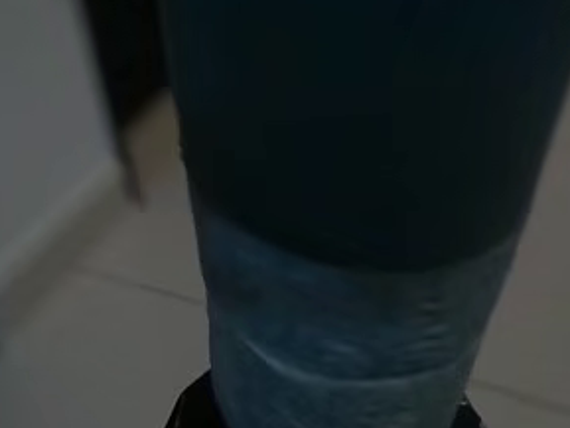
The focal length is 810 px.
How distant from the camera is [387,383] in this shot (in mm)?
60

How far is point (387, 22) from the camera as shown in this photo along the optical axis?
0.183 feet

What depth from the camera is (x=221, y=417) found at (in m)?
0.071

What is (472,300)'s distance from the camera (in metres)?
0.064

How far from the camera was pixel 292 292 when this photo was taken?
56mm

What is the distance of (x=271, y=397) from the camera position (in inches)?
2.51

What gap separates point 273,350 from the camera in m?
0.060

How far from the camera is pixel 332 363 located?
2.32 inches

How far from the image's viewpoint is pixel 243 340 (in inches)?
2.44
